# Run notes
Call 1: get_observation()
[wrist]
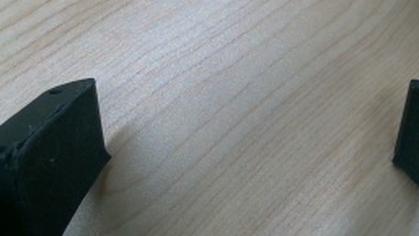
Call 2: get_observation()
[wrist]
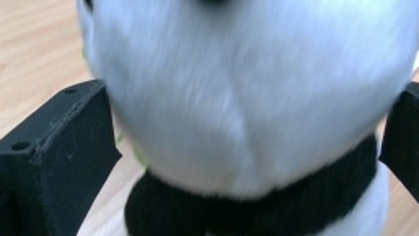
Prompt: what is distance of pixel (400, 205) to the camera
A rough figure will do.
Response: 9 inches.

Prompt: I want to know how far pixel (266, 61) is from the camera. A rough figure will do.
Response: 3 inches.

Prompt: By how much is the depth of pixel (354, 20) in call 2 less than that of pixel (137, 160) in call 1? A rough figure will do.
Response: 1 inch.

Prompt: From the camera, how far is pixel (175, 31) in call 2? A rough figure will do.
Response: 3 inches.

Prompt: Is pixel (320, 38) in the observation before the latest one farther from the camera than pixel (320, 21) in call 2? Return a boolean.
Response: True

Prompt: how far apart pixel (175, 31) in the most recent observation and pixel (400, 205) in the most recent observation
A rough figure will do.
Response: 8 inches.

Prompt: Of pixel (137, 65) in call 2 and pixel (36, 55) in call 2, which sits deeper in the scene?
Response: Pixel (36, 55) in call 2.

